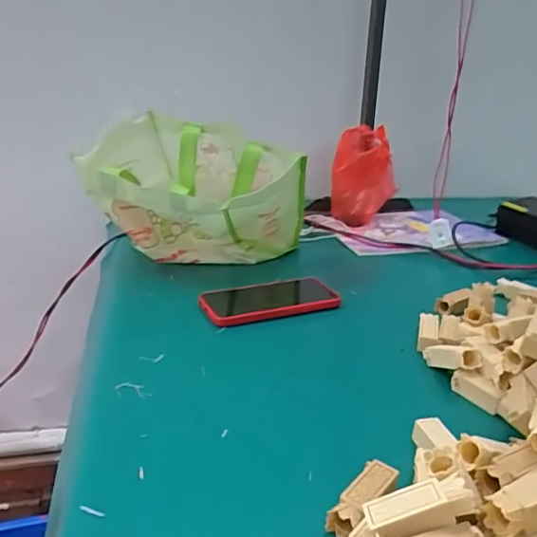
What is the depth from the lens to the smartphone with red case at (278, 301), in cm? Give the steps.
Edges: (203, 312), (336, 292)
Real span across the view ≈ 16.8 cm
Apparent span = √((336 − 203)² + (312 − 292)²) = 134 px
Focal length ≈ 530 px
Depth = focal length × real span / apparent span = 530 × 16.8 / 134 = 66.4 cm
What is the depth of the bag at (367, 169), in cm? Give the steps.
Edges: (362, 125), (362, 225)
Real span across the view ≈ 19.2 cm
Apparent span = 225 − 125 = 100 px
Depth = focal length × real span / apparent span = 530 × 19.2 / 100 = 101.8 cm
